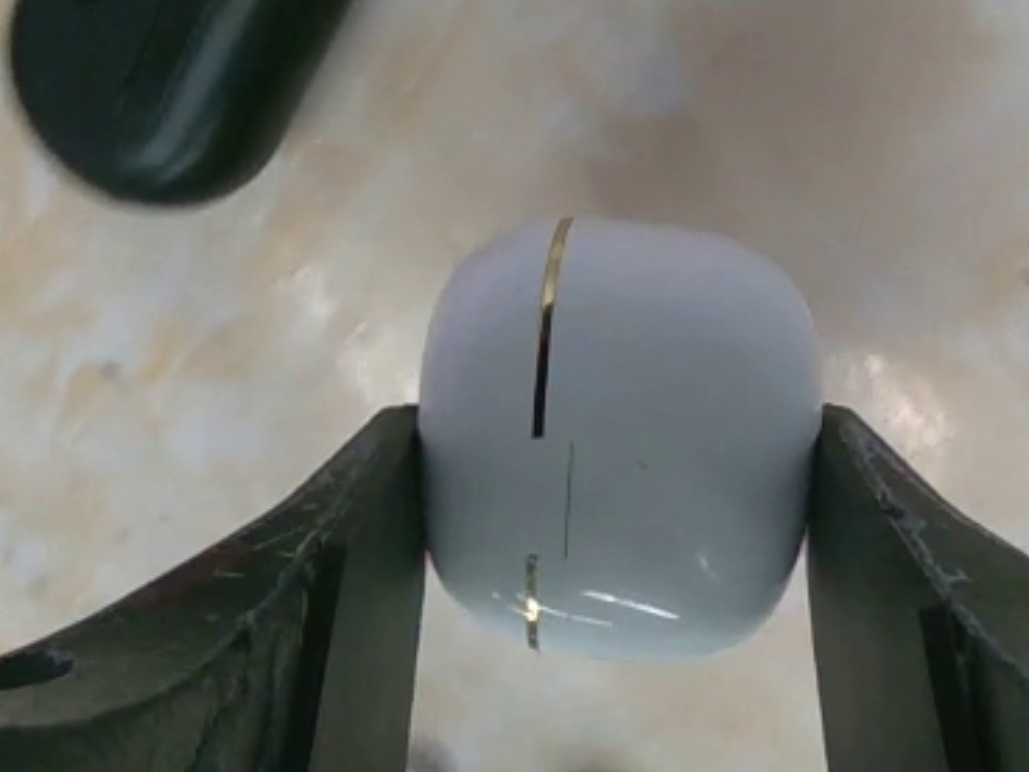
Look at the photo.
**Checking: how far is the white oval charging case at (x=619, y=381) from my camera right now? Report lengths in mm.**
124 millimetres.

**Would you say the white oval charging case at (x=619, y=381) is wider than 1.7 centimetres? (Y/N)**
Y.

